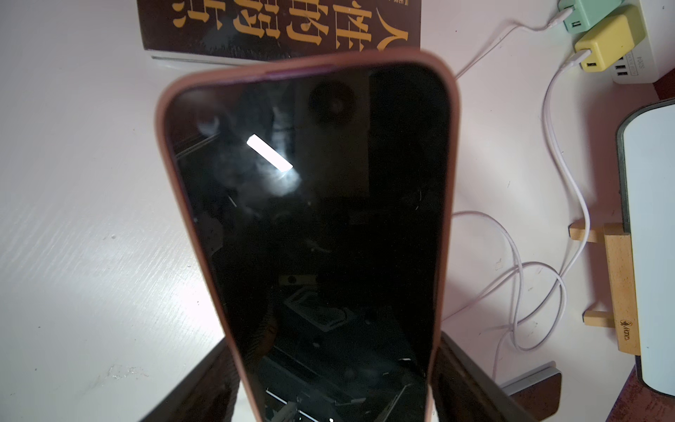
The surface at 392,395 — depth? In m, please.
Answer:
Roughly 0.098 metres
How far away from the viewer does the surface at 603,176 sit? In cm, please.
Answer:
Roughly 34.5 centimetres
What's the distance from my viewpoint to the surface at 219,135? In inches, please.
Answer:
Roughly 2.4 inches
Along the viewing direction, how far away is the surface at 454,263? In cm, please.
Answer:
Roughly 27.9 centimetres
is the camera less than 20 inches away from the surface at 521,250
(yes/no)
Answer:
Yes
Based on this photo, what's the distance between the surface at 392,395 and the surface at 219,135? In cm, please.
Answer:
Roughly 11.1 centimetres
